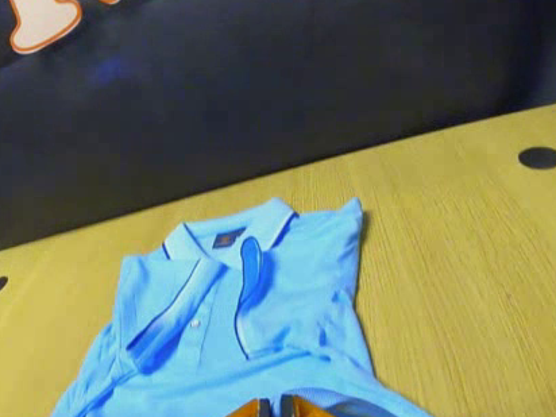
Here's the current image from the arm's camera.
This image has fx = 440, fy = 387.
Prompt: Measure how far the surface at (433, 327) and the shirt near (231, 328) are from each other. Give it in cm. Answer in JSON.
Response: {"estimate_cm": 17.0}

Prompt: What depth would a depth sensor at the camera report for the shirt near (231, 328)? Give it in cm. Answer in JSON.
Response: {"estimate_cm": 35.9}

Prompt: In this photo, does the surface at (128, 259) lie less than 40 cm from the point the shot was taken from? Answer in JSON.
Response: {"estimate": false}

